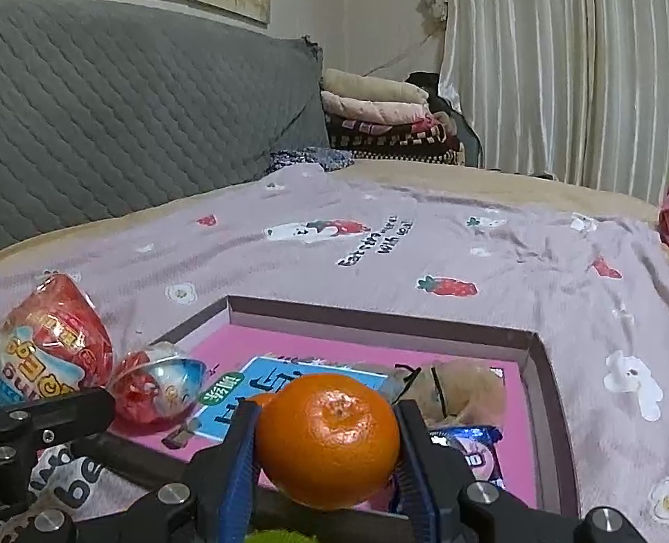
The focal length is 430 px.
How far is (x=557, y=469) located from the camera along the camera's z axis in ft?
0.658

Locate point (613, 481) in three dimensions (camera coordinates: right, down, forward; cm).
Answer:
(17.5, 12.6, 19.9)

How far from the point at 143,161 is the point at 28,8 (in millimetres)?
502

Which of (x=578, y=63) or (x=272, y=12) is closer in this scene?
(x=272, y=12)

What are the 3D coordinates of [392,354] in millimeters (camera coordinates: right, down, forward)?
(51, 72, 363)

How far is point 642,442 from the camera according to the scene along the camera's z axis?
0.234 metres

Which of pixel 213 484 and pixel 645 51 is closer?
pixel 213 484

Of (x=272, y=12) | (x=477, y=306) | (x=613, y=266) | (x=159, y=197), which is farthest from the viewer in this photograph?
(x=272, y=12)

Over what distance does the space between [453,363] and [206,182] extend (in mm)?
1077

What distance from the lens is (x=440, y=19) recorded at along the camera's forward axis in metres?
2.405

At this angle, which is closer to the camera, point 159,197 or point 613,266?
point 613,266

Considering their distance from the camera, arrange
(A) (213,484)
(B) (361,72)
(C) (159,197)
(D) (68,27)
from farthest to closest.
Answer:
(B) (361,72), (C) (159,197), (D) (68,27), (A) (213,484)

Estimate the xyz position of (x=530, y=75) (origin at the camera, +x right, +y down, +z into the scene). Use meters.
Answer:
(1.243, -1.274, 2.319)

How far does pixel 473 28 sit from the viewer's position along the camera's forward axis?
2.304m

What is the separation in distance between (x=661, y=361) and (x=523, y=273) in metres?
0.253

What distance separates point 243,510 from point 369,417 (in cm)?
3.6

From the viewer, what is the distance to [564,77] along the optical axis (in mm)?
2204

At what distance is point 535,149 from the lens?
246.9cm

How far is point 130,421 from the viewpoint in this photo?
0.847 ft

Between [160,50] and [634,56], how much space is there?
2678 millimetres

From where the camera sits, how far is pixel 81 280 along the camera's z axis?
50.6cm

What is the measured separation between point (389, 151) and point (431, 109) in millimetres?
402

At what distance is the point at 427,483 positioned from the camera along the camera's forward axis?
75mm
